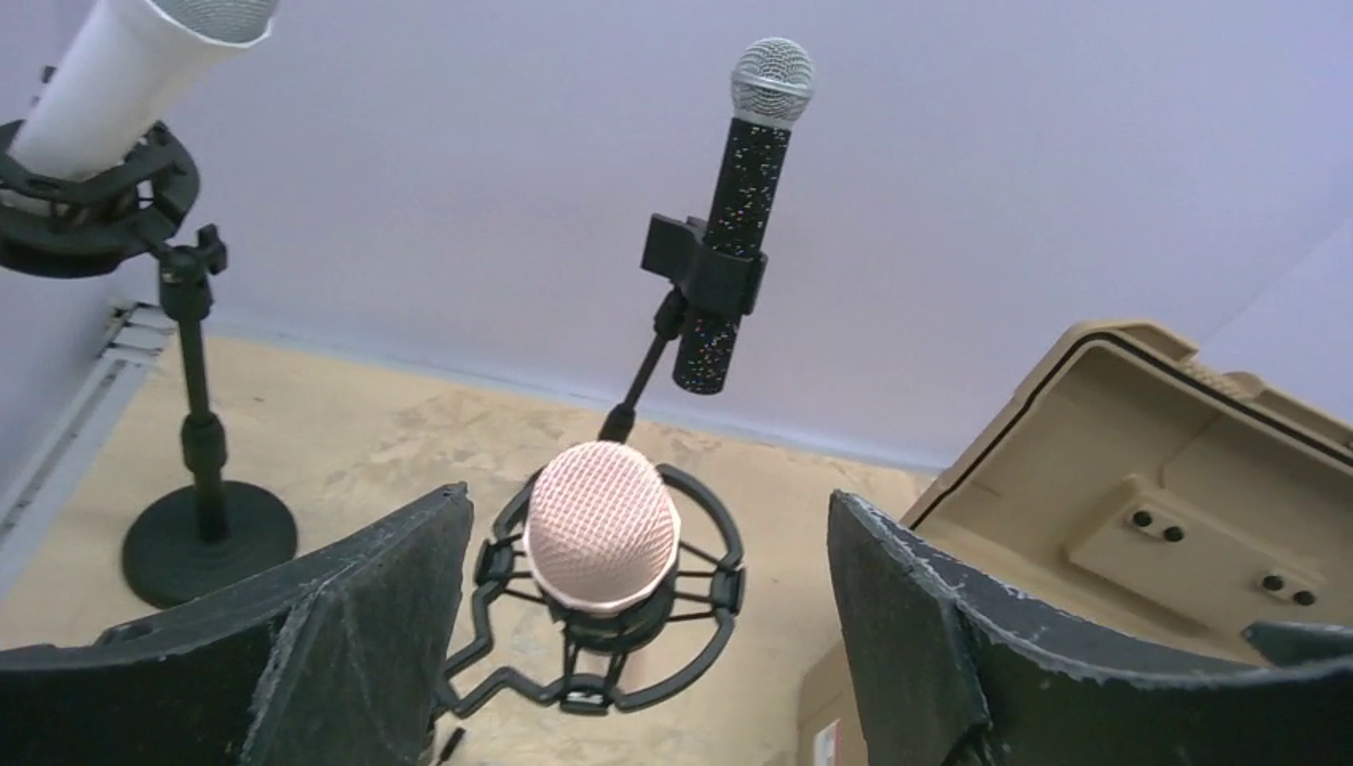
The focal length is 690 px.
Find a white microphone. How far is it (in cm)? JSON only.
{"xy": [603, 522], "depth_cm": 20.2}
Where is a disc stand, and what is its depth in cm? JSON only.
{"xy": [213, 533], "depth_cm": 49.8}
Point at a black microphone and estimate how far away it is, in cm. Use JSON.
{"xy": [773, 72], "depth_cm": 39.9}
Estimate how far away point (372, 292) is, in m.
0.677
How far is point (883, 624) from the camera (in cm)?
10.5
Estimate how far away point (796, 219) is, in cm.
67.5
